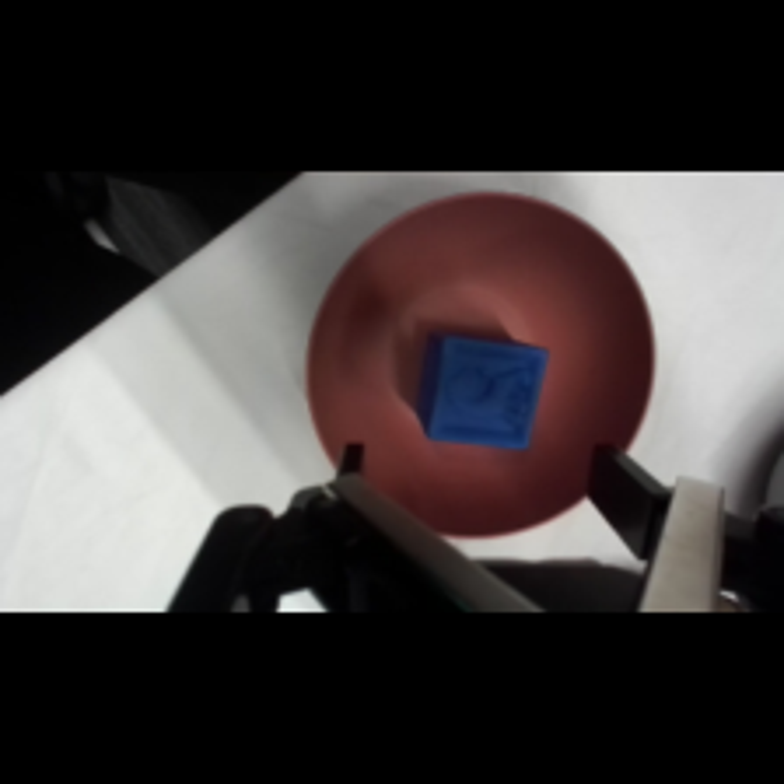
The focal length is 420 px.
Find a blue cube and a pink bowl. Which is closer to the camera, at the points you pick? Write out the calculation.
Blue cube: at (484, 390), depth ≈ 21.7 cm
Pink bowl: at (369, 316), depth ≈ 24.2 cm
Comparison: 21.7 < 24.2
Answer: blue cube
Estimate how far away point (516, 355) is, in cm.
21.3
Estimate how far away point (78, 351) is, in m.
0.256
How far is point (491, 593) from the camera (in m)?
0.071
